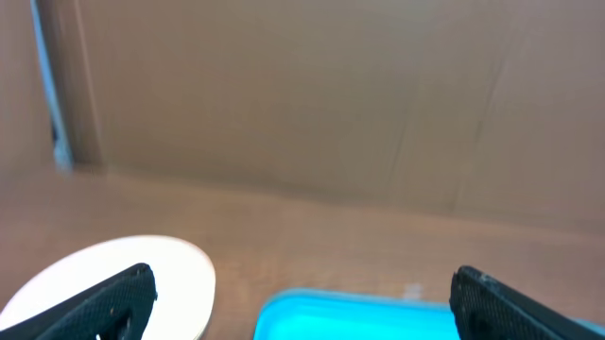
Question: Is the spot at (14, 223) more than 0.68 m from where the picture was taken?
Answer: No.

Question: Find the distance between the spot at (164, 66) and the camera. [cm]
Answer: 56.1 cm.

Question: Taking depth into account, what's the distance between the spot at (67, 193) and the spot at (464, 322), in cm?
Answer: 62.4 cm.

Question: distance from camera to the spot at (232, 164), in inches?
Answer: 25.0 in.

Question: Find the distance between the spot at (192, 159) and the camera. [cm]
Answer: 63.7 cm.

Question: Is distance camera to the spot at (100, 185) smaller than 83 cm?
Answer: Yes.

